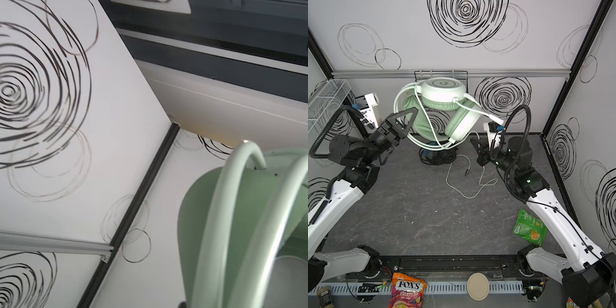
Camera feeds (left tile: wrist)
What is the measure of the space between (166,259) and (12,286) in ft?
1.420

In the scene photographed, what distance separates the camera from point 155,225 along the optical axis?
86.7cm

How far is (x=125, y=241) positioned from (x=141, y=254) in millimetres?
85

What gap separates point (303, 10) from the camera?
1.775m

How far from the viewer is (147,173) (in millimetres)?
940

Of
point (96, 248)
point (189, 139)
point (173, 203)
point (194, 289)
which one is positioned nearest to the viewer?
point (194, 289)

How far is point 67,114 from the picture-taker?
1.989 ft

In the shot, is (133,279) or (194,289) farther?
(133,279)

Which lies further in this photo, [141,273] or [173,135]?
[173,135]

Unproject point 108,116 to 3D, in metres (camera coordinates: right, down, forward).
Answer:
(-0.118, -0.095, 0.702)

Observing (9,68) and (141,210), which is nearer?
(9,68)

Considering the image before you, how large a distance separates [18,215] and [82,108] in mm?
277

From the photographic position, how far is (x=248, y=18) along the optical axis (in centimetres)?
212.1

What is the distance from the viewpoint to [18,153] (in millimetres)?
547

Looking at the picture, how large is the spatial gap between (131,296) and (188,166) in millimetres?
487

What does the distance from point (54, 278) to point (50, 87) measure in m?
0.516

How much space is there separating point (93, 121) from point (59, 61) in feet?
0.507

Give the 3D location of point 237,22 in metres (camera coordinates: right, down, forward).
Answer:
(0.809, -1.163, 2.226)

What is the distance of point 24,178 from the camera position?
57.4 centimetres

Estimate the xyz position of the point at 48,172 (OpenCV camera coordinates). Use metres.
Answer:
(-0.245, 0.047, 0.614)

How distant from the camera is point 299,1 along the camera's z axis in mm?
1752

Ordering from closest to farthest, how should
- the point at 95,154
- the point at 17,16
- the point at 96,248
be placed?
the point at 17,16, the point at 95,154, the point at 96,248

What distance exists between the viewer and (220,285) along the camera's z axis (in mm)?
63
